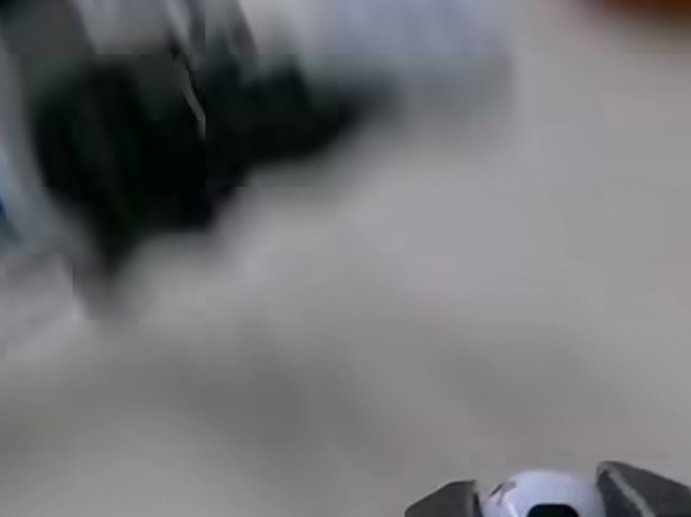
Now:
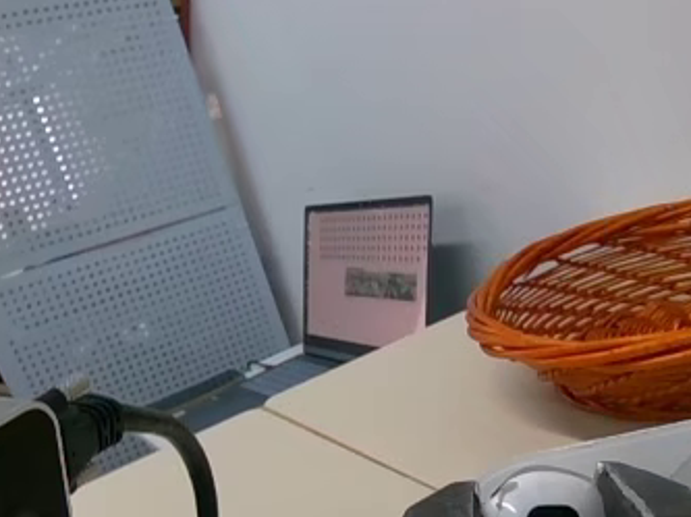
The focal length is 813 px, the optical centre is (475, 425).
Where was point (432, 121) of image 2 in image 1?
out of view
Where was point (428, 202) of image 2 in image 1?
out of view
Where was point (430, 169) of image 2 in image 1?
out of view
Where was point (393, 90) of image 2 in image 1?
out of view
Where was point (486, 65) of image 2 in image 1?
out of view
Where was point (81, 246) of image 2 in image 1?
out of view
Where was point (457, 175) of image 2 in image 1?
out of view
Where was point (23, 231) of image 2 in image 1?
out of view
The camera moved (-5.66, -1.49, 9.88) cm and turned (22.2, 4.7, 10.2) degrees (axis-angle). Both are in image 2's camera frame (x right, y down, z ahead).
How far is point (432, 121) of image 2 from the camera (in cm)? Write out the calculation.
Match in image 1: out of view, so can't triangulate
Depth ≈ 94.0 cm
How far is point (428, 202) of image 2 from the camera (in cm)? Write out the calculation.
Match in image 1: out of view, so can't triangulate
Depth ≈ 93.8 cm
